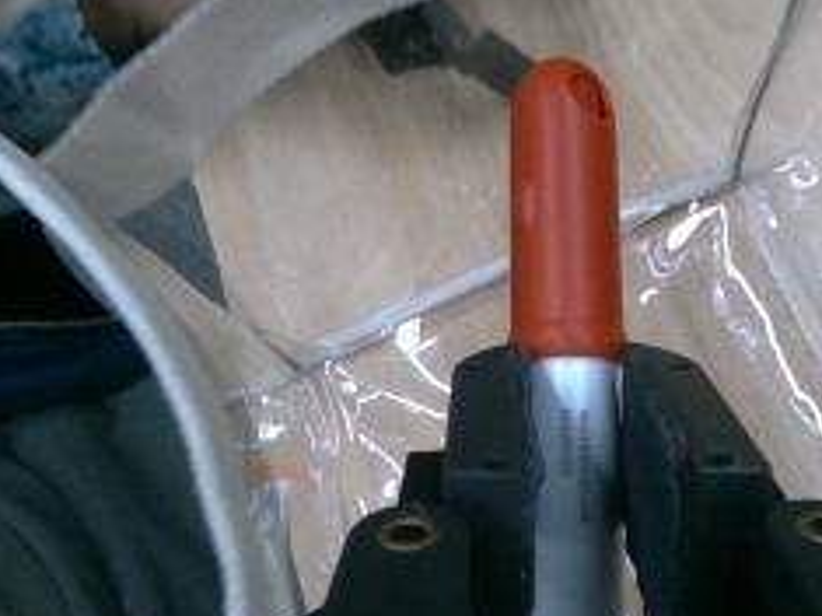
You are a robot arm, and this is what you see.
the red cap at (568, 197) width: 2 cm
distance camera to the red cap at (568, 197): 12 cm
